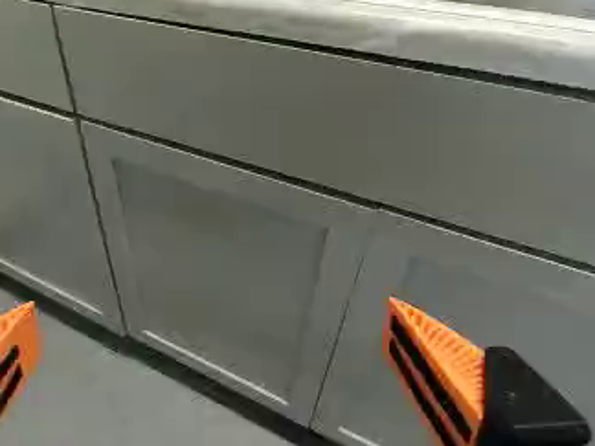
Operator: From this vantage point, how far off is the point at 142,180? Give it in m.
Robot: 0.66 meters
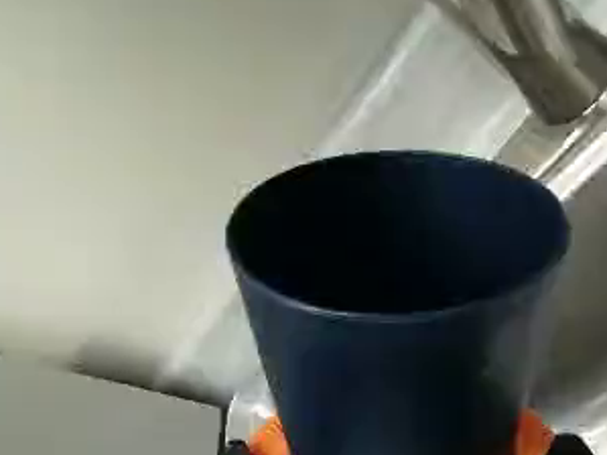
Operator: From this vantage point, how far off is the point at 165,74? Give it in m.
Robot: 0.42 meters
